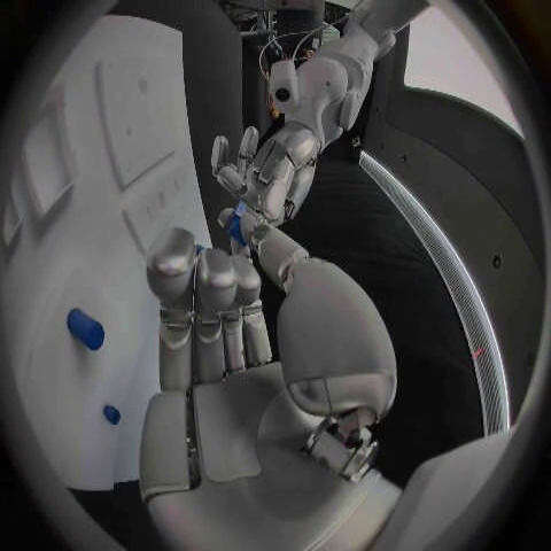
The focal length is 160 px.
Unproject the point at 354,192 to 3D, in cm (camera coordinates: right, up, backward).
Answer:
(100.7, 81.1, -161.6)

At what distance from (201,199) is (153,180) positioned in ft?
0.483

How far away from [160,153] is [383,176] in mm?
2561

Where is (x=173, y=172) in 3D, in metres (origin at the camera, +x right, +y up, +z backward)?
(-0.140, 0.118, -0.176)

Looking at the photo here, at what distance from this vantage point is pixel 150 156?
12.7 centimetres

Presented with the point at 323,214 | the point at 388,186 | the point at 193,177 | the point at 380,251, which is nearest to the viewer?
the point at 193,177

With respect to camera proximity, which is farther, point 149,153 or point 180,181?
point 180,181

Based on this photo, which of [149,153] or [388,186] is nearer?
[149,153]

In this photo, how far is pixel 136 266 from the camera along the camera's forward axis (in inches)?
5.28

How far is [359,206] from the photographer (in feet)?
4.756

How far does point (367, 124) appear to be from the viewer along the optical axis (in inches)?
70.53

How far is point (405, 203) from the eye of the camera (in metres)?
1.353

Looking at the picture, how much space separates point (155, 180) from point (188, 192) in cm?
8.6

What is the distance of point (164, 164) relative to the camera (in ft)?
0.508

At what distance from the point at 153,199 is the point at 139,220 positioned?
0.031 metres

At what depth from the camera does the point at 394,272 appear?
3.198ft

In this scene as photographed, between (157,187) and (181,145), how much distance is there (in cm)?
8.2

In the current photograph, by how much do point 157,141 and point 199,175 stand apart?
0.130 metres

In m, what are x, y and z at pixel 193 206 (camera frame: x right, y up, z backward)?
(-0.143, 0.102, -0.250)

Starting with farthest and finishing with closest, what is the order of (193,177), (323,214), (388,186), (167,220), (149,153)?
1. (388,186)
2. (323,214)
3. (193,177)
4. (167,220)
5. (149,153)

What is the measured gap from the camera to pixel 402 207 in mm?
1415

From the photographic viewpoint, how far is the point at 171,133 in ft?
0.501

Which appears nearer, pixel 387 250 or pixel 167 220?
pixel 167 220
